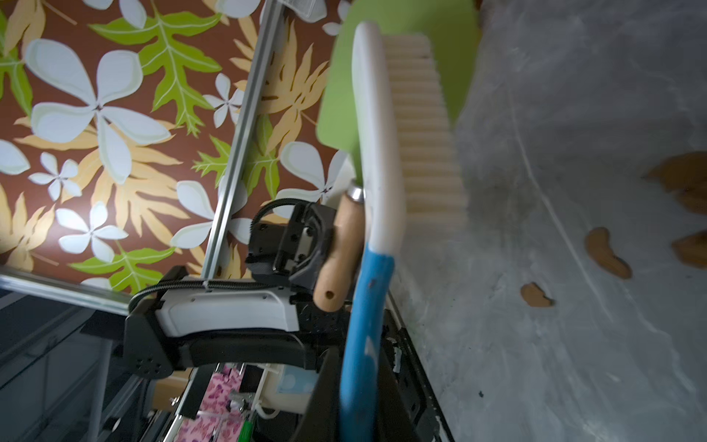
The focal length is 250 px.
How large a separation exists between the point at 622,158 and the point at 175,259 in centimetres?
81.1

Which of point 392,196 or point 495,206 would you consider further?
point 495,206

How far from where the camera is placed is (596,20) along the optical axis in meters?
0.263

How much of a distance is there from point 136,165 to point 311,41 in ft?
1.557

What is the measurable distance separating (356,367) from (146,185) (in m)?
0.711

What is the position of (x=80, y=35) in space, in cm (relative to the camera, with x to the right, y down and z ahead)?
(-53.4, -33.8, 48.7)

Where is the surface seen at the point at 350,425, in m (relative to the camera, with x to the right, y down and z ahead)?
(0.000, 0.048, 0.062)

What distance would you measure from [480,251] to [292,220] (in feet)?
0.808

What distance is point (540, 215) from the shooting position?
0.260 metres

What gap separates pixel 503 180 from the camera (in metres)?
0.322

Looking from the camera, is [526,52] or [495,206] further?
[526,52]

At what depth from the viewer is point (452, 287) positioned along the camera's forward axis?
0.359 meters

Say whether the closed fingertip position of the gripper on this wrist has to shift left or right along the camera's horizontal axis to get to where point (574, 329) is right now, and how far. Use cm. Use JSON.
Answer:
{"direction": "right", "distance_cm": 18.1}

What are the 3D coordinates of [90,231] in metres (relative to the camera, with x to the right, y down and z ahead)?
(-0.625, 0.026, 0.592)

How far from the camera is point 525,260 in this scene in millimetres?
261

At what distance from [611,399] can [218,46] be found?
73.7cm

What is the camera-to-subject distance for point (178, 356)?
0.334 metres

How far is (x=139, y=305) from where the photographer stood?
0.997 ft

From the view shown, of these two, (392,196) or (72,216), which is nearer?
(392,196)

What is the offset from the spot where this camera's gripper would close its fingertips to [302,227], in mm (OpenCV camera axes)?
(-45, -45, 128)

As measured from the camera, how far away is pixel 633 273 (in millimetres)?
178

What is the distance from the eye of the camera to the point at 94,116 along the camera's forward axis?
1.729ft

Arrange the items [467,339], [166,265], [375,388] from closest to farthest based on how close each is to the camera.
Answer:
1. [375,388]
2. [467,339]
3. [166,265]

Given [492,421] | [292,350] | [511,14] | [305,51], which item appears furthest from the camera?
[305,51]

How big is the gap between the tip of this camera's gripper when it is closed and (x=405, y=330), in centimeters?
38.4

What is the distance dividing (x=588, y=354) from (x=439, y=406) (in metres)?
0.193

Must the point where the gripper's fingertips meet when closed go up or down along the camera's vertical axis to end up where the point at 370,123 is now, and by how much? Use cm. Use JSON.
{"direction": "up", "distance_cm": 8.1}
